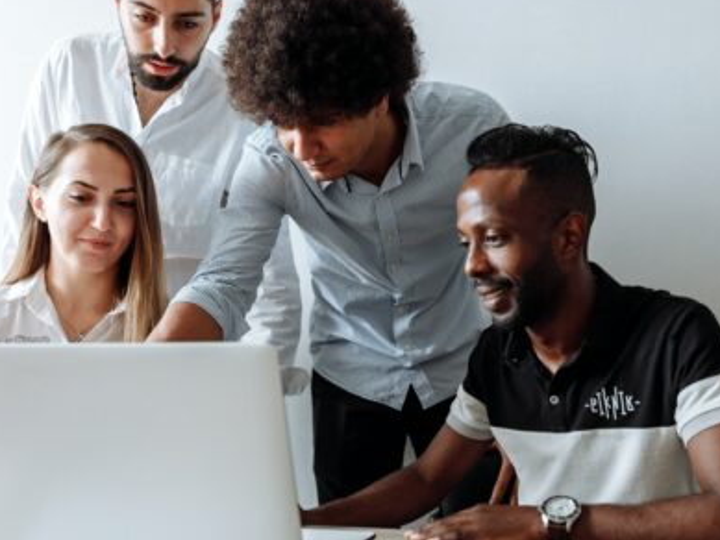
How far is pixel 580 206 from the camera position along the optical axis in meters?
1.70

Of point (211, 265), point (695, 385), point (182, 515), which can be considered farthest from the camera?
point (211, 265)

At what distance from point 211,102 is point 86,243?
0.43m

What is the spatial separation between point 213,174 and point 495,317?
2.65 ft

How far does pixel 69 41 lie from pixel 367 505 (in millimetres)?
1193

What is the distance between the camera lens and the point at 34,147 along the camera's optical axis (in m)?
2.41

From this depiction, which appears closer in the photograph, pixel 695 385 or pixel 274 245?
pixel 695 385

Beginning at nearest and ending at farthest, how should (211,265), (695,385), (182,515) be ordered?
(182,515), (695,385), (211,265)

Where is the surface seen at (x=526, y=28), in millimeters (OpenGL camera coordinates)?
(311, 451, -2242)

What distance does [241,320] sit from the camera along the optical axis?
199cm

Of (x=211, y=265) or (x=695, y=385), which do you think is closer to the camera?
(x=695, y=385)

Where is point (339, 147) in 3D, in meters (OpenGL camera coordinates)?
(-0.03, 0.19, -1.81)

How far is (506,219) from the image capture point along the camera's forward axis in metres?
1.66

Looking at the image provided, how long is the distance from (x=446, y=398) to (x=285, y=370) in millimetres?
291

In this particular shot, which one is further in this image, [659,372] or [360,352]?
[360,352]

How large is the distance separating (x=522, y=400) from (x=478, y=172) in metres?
0.33

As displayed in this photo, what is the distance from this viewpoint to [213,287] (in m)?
1.93

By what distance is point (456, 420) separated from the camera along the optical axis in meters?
1.79

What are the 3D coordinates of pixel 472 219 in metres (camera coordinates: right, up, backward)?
(0.16, 0.07, -1.68)

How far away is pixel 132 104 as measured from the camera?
2328mm

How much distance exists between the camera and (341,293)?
218 centimetres

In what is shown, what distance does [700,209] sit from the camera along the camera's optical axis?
2140 millimetres

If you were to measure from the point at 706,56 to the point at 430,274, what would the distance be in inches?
24.5
